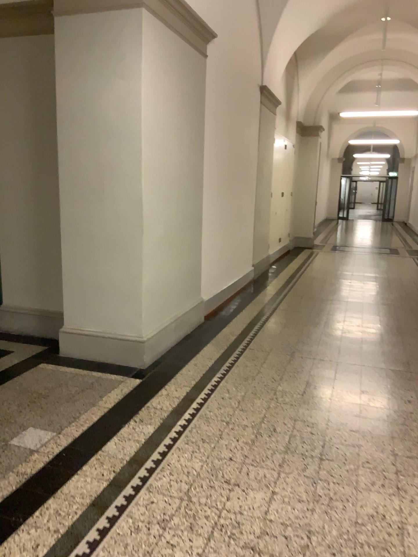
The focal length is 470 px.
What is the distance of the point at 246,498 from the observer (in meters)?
2.30

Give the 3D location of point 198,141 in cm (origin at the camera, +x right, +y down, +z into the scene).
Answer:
(-10, -129, 460)

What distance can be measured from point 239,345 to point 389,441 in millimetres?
1859

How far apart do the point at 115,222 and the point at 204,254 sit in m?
1.40

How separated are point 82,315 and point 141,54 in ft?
6.99

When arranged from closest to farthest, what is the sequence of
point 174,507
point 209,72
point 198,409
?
point 174,507 → point 198,409 → point 209,72

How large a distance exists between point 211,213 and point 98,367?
6.66 ft

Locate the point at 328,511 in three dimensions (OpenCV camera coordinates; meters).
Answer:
(0.58, 1.14, 2.22)

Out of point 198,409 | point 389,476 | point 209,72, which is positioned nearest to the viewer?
point 389,476

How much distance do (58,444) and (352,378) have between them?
2329mm

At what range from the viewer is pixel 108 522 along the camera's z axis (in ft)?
6.90

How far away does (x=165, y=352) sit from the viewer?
13.9ft

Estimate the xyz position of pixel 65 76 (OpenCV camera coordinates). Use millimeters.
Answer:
(-1118, -1537, 3650)

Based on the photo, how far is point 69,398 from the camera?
130 inches

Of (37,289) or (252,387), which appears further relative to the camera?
(37,289)

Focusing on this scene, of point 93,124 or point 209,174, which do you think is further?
point 209,174

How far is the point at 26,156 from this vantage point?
437cm

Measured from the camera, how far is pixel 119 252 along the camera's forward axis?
377 centimetres

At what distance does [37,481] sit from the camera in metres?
2.38

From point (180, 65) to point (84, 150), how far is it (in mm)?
1216

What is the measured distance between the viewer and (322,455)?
270cm

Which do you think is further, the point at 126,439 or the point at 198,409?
the point at 198,409

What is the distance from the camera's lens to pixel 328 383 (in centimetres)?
372
